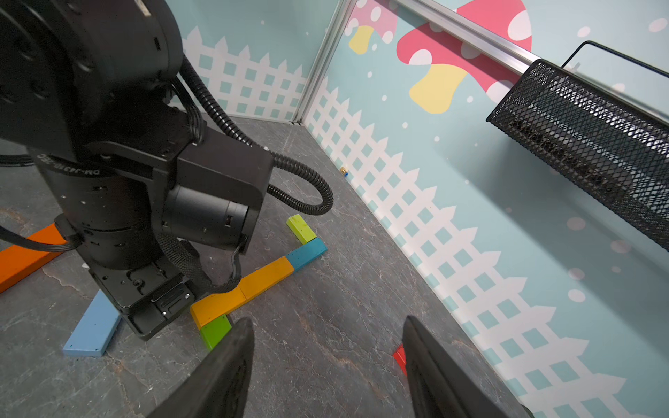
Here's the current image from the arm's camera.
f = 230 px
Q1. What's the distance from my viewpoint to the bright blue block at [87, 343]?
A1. 0.225 meters

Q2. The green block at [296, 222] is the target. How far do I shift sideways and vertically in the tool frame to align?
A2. left 0.069 meters; down 0.154 meters

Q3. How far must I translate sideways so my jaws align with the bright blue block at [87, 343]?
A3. left 0.234 meters

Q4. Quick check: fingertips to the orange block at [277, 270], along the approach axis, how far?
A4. 0.227 meters

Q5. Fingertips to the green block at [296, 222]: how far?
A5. 0.378 meters

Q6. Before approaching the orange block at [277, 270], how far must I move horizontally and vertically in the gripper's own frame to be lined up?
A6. left 0.085 meters; down 0.171 meters

